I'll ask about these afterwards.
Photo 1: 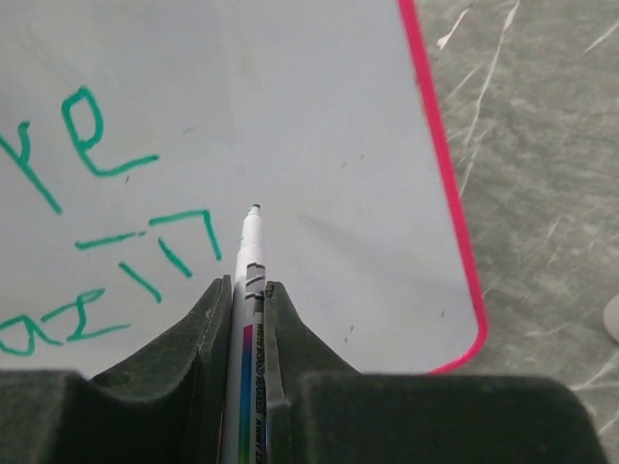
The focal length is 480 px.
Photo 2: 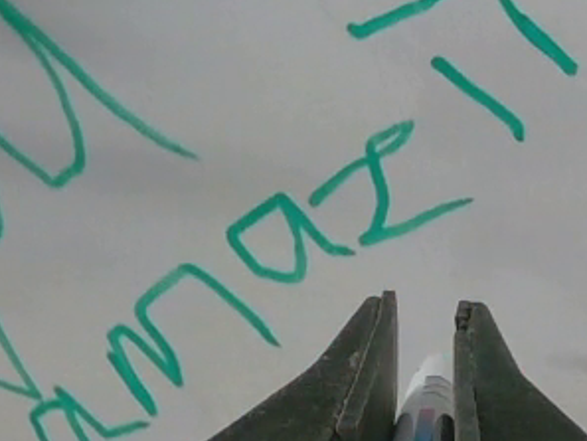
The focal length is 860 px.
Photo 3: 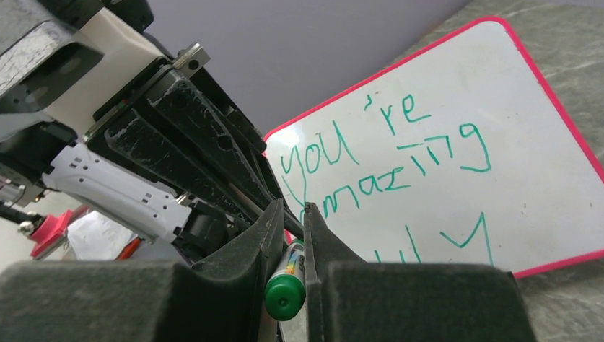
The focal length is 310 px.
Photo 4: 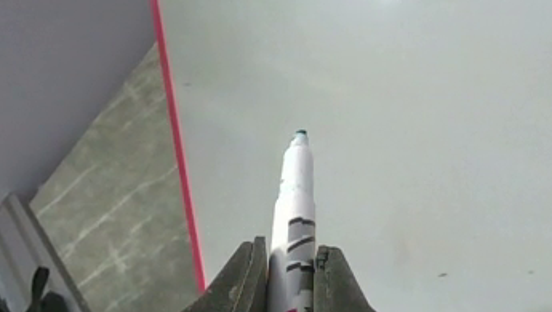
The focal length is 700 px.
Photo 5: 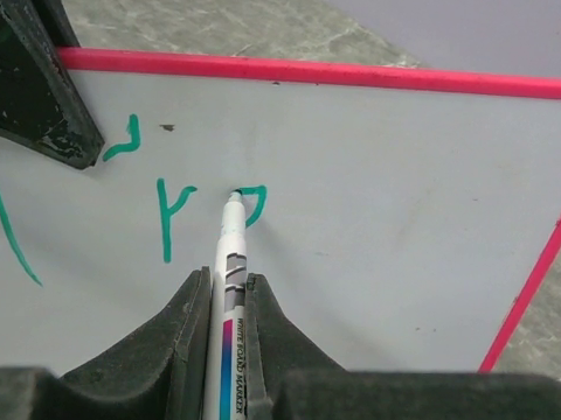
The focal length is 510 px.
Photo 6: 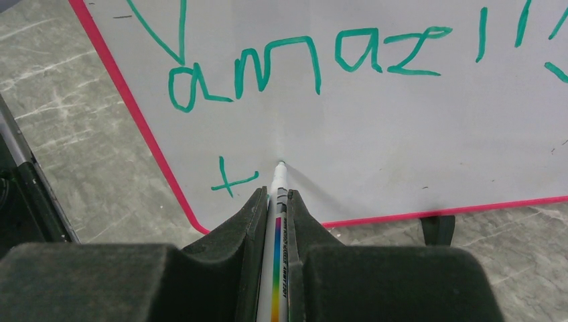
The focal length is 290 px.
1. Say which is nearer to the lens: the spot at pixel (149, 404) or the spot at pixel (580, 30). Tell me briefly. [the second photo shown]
Going with the spot at pixel (580, 30).
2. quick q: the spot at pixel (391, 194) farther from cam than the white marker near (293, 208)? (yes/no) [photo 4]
yes
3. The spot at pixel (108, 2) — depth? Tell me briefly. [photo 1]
15.9 cm.
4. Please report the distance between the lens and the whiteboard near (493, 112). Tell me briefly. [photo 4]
Approximately 38.2 cm.
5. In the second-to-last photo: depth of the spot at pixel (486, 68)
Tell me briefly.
Looks like 54.2 cm.
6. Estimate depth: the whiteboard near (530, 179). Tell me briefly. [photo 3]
31.8 cm.
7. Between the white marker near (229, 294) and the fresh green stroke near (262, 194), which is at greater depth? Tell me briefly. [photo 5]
I think the fresh green stroke.
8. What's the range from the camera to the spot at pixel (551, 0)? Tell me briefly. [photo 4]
Close to 35.5 cm.
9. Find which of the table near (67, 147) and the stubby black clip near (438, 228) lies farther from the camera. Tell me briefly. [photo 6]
The table, I'd say.
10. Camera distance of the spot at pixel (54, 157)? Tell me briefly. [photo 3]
Around 43.0 cm.
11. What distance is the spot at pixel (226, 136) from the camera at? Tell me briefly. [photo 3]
The depth is 17.8 cm.
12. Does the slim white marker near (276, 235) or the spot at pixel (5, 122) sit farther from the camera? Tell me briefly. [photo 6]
That's the spot at pixel (5, 122).
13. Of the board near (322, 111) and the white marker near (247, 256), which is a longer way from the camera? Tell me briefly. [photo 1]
The farther one is the board.
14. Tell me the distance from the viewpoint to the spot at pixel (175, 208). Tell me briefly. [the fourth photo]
The spot at pixel (175, 208) sits about 66.0 cm away.
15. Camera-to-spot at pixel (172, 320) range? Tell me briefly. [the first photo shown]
23.2 cm or so.
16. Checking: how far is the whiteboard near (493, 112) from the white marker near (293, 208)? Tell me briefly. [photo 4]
The distance is about 25.8 cm.
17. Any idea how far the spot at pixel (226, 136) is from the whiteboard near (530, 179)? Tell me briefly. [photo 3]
31.4 cm or so.
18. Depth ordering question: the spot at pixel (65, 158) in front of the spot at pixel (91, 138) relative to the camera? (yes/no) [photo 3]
no
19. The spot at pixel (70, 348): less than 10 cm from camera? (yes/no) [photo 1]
no
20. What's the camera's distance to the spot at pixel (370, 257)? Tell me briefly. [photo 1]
That's 24.3 cm.
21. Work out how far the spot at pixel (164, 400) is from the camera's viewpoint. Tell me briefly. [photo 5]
About 6.6 cm from the camera.
